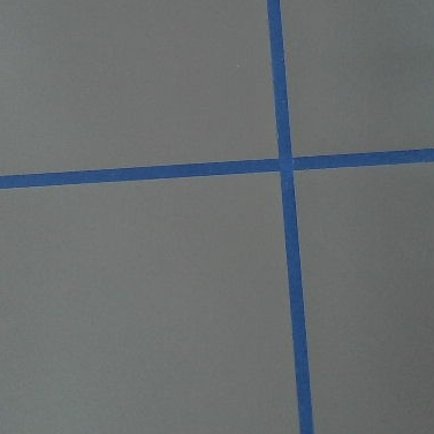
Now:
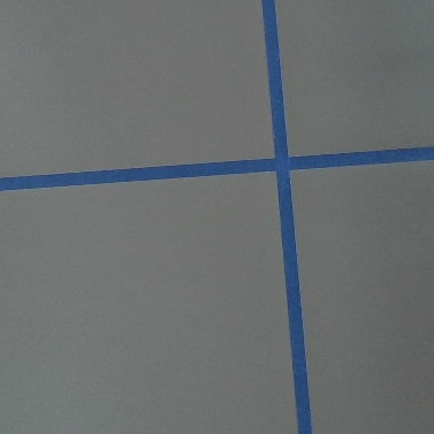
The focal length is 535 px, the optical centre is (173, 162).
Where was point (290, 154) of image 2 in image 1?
[294, 155]
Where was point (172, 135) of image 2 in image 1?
[176, 134]
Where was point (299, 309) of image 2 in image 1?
[302, 309]
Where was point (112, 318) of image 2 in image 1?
[114, 317]
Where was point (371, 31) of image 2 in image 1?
[375, 33]
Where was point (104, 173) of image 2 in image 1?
[107, 171]
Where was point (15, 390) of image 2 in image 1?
[16, 389]
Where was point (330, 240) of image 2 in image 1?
[333, 240]
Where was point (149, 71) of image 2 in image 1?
[153, 71]
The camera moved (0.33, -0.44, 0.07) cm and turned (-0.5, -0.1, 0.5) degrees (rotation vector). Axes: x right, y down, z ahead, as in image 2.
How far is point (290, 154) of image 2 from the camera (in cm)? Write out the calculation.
Same point in image 1: (294, 155)
Lens distortion: small
Corrected for the turn = (294, 155) rotated by (0.5, 0.1, -0.5) degrees = (295, 149)
Disparity in x = 295 - 290 = 5 px, too small to triangulate
Estimated depth ≈ 40.4 cm
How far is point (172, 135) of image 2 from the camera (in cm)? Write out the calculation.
Same point in image 1: (176, 134)
Lens distortion: small
Corrected for the turn = (176, 134) rotated by (0.5, 0.1, -0.5) degrees = (177, 129)
Disparity in y = 129 - 135 = -6 px, too small to triangulate
Estimated depth ≈ 41.1 cm
